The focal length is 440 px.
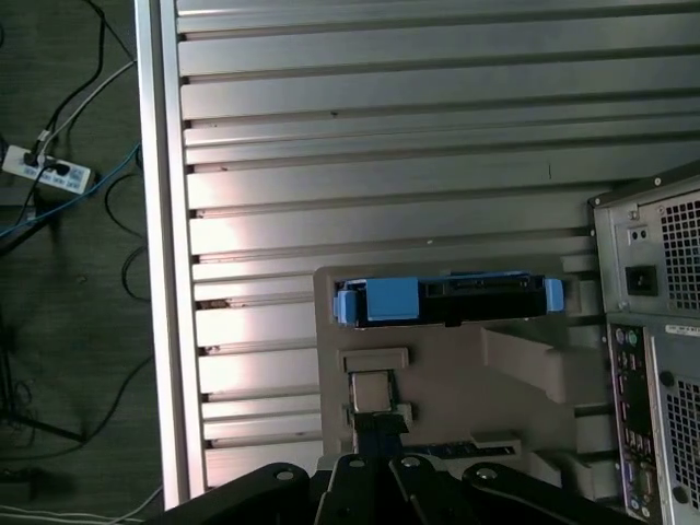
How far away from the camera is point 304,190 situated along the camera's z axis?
0.383 meters

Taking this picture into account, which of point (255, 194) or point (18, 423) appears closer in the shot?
point (255, 194)

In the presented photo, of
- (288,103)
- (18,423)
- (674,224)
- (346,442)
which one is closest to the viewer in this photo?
(674,224)

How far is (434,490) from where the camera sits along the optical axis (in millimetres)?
99

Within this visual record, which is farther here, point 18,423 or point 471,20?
point 18,423

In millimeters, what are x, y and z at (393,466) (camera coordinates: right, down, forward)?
(12, 53, 114)

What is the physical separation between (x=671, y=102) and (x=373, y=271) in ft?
1.033

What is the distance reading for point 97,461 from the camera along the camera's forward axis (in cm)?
117.8

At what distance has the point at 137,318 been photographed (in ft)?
3.928

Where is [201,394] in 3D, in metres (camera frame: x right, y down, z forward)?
(-0.126, 0.110, 0.375)

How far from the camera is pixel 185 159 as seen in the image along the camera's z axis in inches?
15.03

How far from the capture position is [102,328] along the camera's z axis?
1.193 meters

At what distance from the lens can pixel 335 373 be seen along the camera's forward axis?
36.7 centimetres

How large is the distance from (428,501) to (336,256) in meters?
0.293

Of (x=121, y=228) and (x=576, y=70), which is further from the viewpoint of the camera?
(x=121, y=228)

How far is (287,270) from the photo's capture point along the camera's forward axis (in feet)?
1.245

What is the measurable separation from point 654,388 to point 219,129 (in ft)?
1.337

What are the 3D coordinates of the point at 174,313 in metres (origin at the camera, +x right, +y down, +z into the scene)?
(-0.151, 0.040, 0.378)

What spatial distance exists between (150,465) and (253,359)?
3.410 ft

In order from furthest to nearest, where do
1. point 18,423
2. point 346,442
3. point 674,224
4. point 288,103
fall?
point 18,423, point 288,103, point 346,442, point 674,224

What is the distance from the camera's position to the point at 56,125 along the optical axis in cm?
121.7

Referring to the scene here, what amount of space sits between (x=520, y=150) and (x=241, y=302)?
0.928 feet

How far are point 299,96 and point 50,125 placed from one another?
46.40 inches
